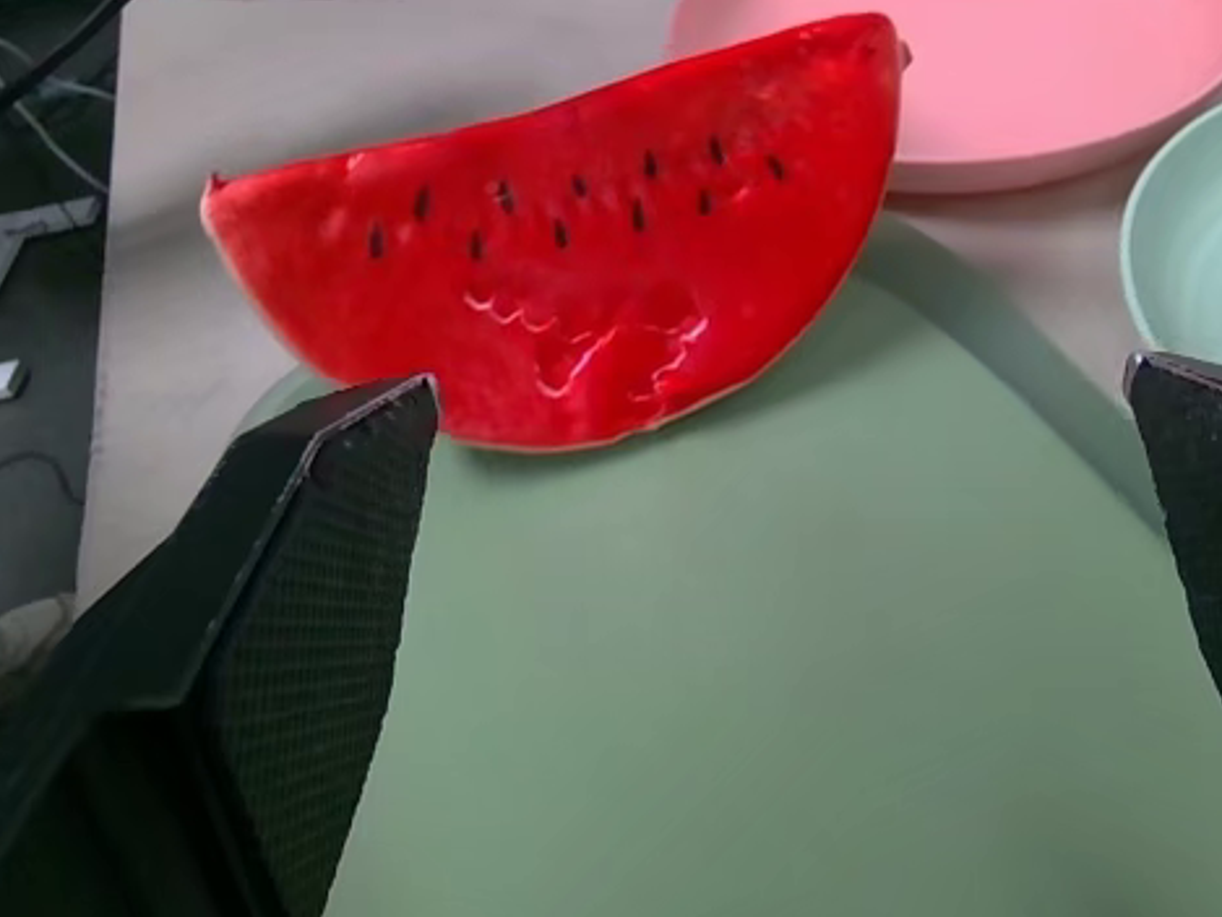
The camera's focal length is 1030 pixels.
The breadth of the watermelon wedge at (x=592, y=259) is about 7.9 cm.
